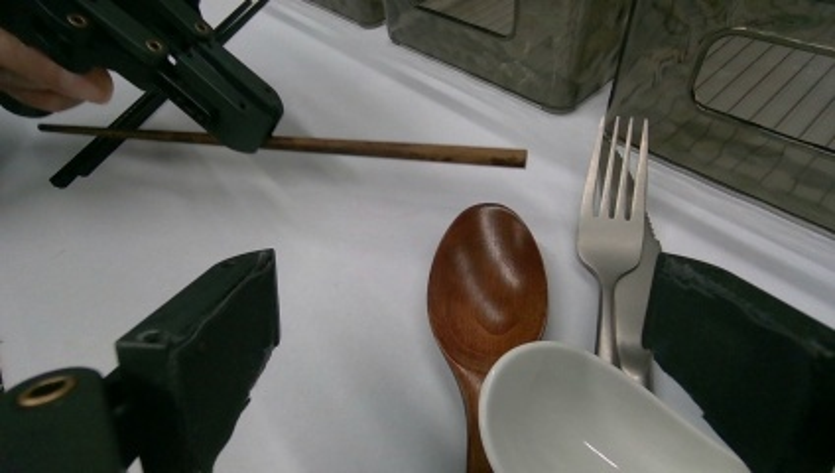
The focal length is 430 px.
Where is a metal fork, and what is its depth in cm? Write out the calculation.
Position in the image: (609, 231)
Edges: (577, 236), (641, 245)
Size in the image = sqrt((641 - 577)^2 + (245 - 236)^2) = 65 px
True size ≈ 2.3 cm
Depth = focal length * true size / size in the image = 430 * 2.3 / 65 = 15.2 cm
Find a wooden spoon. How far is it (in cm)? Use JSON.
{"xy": [489, 284], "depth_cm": 14.5}
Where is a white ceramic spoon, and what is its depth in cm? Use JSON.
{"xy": [570, 418], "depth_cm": 10.8}
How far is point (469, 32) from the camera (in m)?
0.23
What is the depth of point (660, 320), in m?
0.08
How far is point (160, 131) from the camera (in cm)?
23.9
